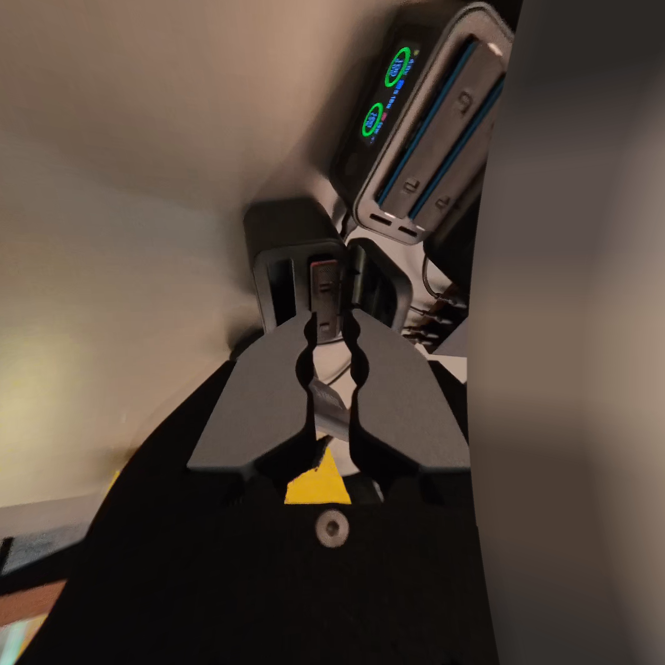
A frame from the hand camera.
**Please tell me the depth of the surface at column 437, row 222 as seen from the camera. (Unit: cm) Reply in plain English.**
Estimated at 13 centimeters.

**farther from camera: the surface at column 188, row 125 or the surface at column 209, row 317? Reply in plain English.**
Farther: the surface at column 209, row 317

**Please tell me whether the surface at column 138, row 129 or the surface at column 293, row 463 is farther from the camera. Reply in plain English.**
It's the surface at column 138, row 129.

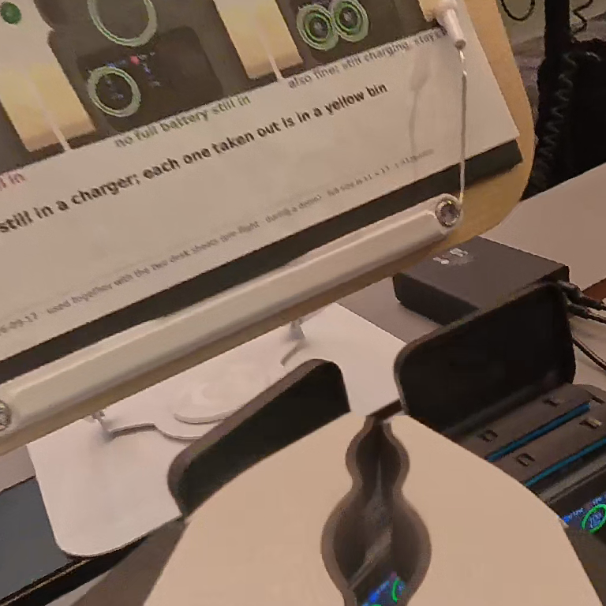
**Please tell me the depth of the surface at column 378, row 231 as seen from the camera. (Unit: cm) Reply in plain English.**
Estimated at 27 centimeters.

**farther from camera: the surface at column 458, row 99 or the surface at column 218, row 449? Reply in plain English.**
Farther: the surface at column 458, row 99

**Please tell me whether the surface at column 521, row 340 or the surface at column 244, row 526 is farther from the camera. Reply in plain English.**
It's the surface at column 521, row 340.

